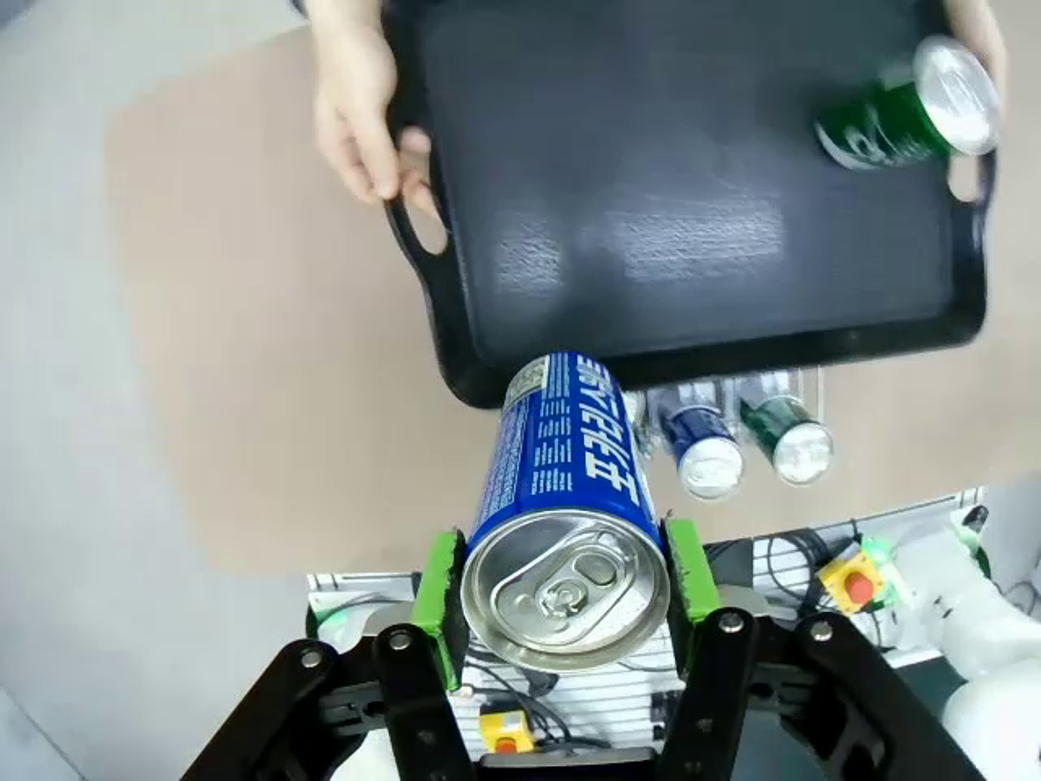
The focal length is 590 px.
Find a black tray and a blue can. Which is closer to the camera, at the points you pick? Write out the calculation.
Black tray: pixel (653, 218), depth ≈ 36.4 cm
Blue can: pixel (565, 581), depth ≈ 13.1 cm
Depths: 13.1 < 36.4
Closer to the camera: blue can
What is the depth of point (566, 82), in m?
0.344
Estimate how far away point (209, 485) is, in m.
0.640
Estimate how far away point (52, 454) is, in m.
1.736
